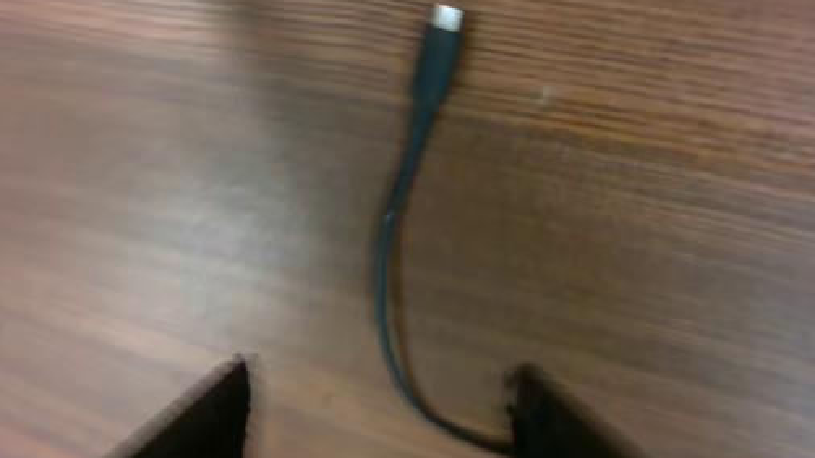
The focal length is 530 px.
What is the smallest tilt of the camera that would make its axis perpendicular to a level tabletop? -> Around 28 deg.
